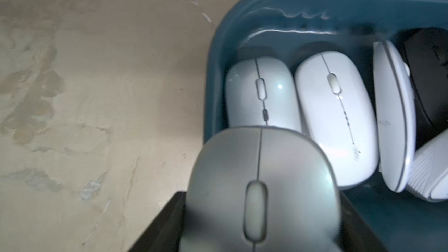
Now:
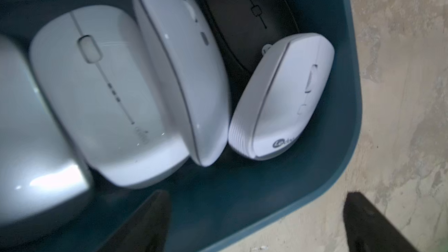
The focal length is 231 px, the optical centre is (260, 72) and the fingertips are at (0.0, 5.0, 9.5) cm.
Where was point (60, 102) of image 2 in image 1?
[313, 115]
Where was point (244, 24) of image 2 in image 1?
[439, 87]
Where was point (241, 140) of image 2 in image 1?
[421, 180]
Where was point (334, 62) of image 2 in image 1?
out of view
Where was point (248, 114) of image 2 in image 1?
[440, 163]
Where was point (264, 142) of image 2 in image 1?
[444, 189]
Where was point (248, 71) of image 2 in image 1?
[432, 124]
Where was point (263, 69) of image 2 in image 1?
out of view
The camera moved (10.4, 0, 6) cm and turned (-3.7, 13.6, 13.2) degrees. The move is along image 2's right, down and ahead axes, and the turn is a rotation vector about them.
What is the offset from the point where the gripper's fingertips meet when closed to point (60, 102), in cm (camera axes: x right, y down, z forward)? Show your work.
Same point in image 1: (313, 115)
Lens distortion: small
With the camera's turn undone = (313, 115) rotated by (3.7, -13.6, -13.2) degrees = (264, 92)
Disparity in x = 264 - 60 = 204 px
Pixels from centre = 264 - 260 = 4 px
Depth = (focal length × move right - pixels from centre × move ahead) / disparity = (231 × 10.4 - 4 × 6) / 204 = (2402.4 - 24) / 204 = 2378.4 / 204 = 11.7 cm
Right of the camera = (x - centre x) × depth / focal length = (60 - 260) × 11.7 / 231 = -10.1 cm
Down from the camera = (y - centre y) × depth / focal length = (102 - 72) × 11.7 / 231 = 1.5 cm
Offset = (right, down, depth) - fingertips = (-10.1, 1.5, 11.7) - (0.0, 5.0, 9.5) = (-10.1, -3.5, 2.2) cm
Between the fingers? no
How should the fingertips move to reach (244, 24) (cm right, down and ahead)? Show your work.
Same point in image 1: (439, 87)
Lens distortion: small
With the camera's turn undone = (439, 87) rotated by (3.7, -13.6, -13.2) degrees = (362, 41)
Disparity in x = 362 - 244 = 118 px
Pixels from centre = 362 - 260 = 102 px
Depth = (focal length × move right - pixels from centre × move ahead) / disparity = (231 × 10.4 - 102 × 6) / 118 = (2402.4 - 612) / 118 = 1790.4 / 118 = 15.2 cm
Right of the camera ≈ -1.1 cm
Down from the camera ≈ -2.9 cm
Offset = (right, down, depth) - fingertips = (-1.1, -2.9, 15.2) - (0.0, 5.0, 9.5) = (-1.1, -7.9, 5.7) cm
Between the fingers? no
